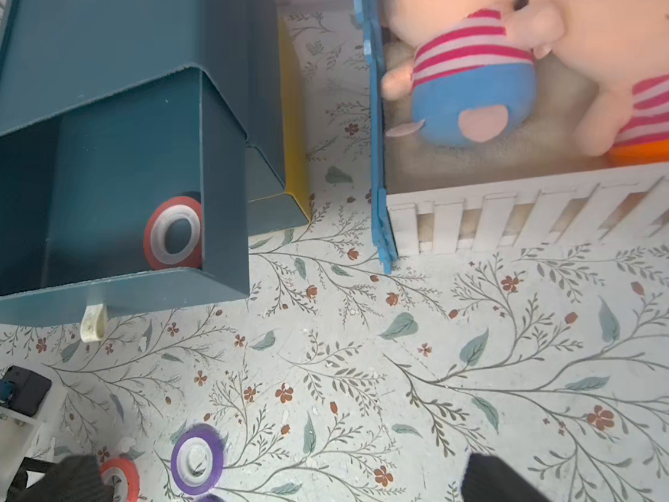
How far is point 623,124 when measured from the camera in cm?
28.8

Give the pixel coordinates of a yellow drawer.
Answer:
(293,121)

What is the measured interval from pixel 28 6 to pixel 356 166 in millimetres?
316

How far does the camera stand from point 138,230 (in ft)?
0.913

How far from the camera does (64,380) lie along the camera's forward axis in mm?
434

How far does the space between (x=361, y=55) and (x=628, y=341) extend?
14.34 inches

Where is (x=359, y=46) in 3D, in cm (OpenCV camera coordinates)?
(2.5, -22.4, 47.8)

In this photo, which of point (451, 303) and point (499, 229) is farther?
point (451, 303)

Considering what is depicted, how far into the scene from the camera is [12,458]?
0.949 ft

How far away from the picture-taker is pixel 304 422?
1.186 ft

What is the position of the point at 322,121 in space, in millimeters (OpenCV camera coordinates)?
(-17, -137, 457)

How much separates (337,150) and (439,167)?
134 millimetres

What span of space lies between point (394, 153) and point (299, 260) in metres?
0.138

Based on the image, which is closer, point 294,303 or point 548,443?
point 548,443

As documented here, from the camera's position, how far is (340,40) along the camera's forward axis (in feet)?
1.599

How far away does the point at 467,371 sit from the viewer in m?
0.347

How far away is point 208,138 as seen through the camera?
218 mm

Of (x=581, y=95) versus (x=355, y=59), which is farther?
(x=355, y=59)
